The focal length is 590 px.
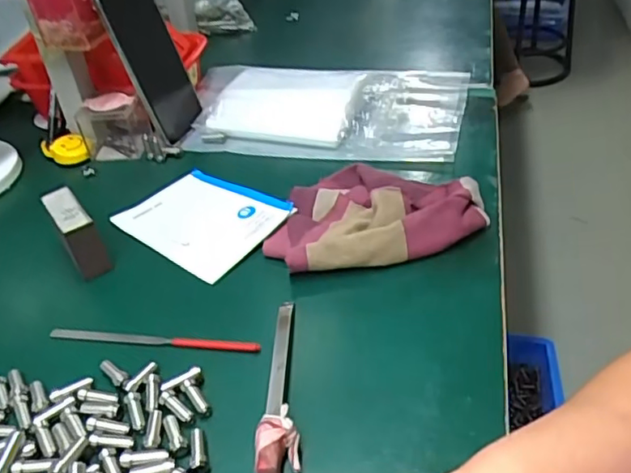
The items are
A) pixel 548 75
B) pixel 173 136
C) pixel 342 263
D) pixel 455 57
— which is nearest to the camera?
pixel 342 263

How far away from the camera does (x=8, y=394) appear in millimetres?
390

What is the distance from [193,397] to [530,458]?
206 mm

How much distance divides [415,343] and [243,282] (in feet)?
0.484

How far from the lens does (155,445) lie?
1.145 feet

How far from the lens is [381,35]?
1015 millimetres

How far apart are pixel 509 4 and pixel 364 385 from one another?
8.389 feet

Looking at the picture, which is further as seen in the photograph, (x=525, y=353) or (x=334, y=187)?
(x=525, y=353)

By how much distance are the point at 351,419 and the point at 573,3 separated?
2145mm

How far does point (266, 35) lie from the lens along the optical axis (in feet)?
3.226

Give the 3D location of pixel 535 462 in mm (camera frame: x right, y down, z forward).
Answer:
(94, 97, 254)

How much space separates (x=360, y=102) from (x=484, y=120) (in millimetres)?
131

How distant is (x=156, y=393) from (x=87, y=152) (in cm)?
35.5

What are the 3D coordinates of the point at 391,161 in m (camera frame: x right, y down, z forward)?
(0.074, -0.073, 0.578)

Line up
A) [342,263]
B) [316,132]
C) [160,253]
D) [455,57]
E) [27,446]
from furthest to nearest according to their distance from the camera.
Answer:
[455,57] → [316,132] → [160,253] → [342,263] → [27,446]

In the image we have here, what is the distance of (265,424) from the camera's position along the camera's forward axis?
0.342m

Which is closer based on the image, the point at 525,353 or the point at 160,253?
the point at 160,253

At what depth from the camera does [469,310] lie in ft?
1.374

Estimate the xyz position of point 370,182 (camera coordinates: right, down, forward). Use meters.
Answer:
(0.048, -0.047, 0.516)

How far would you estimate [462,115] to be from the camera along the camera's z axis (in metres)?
0.635

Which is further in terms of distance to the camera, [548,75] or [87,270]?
[548,75]

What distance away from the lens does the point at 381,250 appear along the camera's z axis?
0.449 meters

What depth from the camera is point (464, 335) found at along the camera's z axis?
40.1cm
